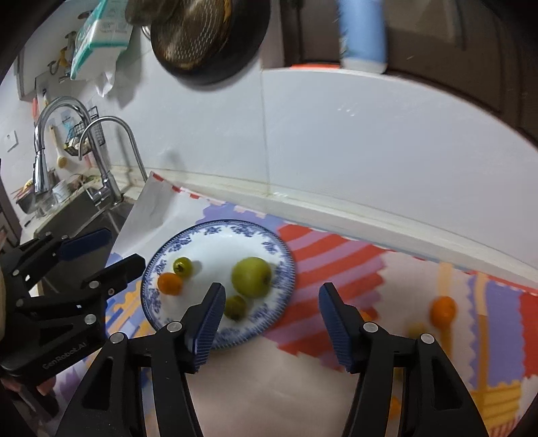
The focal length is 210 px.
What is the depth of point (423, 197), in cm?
22.4
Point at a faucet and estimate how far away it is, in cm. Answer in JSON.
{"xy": [98, 196], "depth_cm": 43.0}
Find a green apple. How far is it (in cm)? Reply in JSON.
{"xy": [251, 273], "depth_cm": 22.7}
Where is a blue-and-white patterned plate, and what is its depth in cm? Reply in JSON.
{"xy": [215, 244], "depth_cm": 31.5}
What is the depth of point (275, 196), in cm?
33.9
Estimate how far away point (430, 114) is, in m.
0.16
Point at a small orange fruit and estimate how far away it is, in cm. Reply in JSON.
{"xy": [168, 282], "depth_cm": 23.8}
